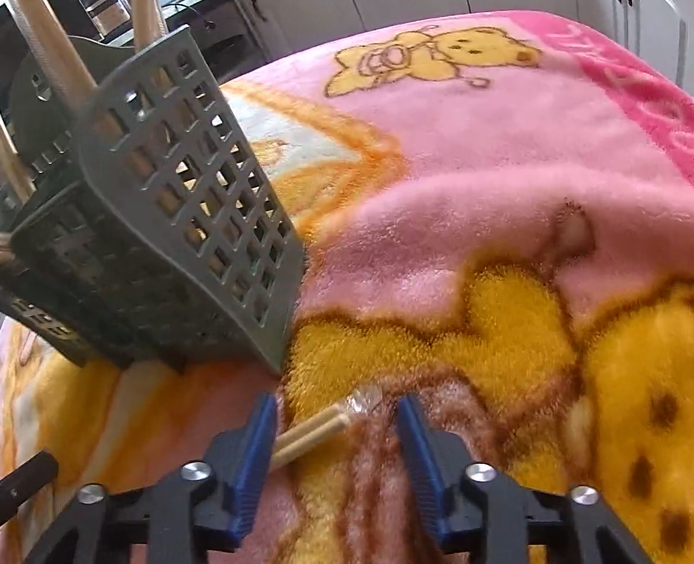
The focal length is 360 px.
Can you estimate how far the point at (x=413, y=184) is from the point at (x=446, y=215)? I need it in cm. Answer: The distance is about 3.1 cm.
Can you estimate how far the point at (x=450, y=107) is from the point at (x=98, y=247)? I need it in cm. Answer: The distance is about 22.8 cm.
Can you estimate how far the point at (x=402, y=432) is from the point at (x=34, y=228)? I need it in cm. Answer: The distance is about 13.7 cm.
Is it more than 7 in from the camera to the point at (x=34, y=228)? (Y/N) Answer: N
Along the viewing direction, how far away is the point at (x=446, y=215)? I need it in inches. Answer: The camera is 6.3 in from the point at (x=446, y=215).
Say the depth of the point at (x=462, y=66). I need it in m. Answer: Approximately 0.265 m.
